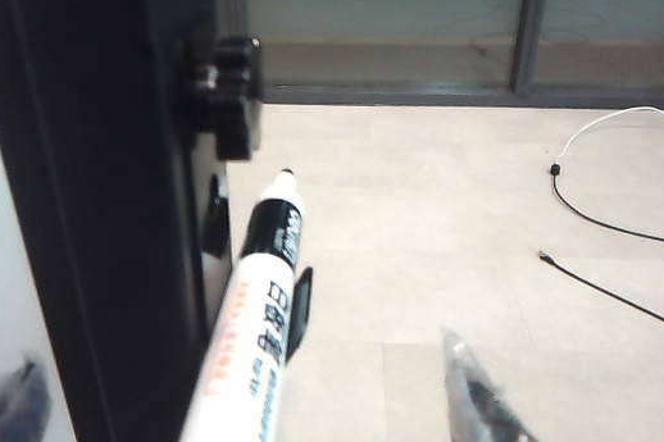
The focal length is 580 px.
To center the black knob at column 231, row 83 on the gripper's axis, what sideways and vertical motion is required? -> Left by 0.3 cm, up by 3.9 cm
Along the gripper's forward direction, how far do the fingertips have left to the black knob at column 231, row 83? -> Approximately 2.6 cm
